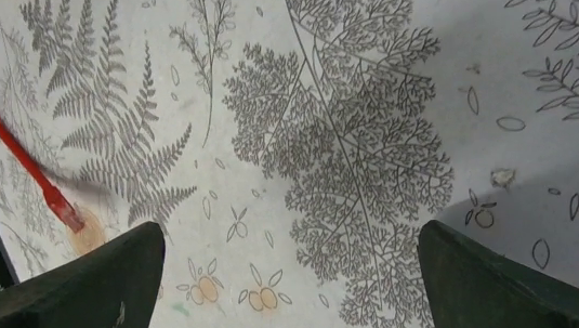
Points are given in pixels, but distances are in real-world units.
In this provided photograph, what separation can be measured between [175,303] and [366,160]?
0.137m

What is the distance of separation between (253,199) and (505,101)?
4.06 inches

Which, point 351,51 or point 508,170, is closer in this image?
point 508,170

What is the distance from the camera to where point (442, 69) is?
0.139m

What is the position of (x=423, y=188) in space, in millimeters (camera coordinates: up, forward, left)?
(-8, 150, -43)

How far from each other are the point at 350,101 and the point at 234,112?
0.173 ft

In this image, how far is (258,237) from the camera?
19.7 cm

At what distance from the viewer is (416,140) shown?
0.148m

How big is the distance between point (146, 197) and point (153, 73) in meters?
0.062

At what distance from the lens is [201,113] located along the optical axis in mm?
201

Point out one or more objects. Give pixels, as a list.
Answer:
- red cable (63, 209)

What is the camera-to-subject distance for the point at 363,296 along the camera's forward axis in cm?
17.2

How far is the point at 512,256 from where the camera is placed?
13.8 centimetres

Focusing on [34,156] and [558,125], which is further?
[34,156]

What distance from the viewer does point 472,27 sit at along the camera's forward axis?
132 mm

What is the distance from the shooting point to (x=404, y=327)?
0.164 meters

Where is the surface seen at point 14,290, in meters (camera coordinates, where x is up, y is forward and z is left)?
(-0.024, 0.089, 0.053)

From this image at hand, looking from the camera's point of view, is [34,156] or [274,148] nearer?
[274,148]
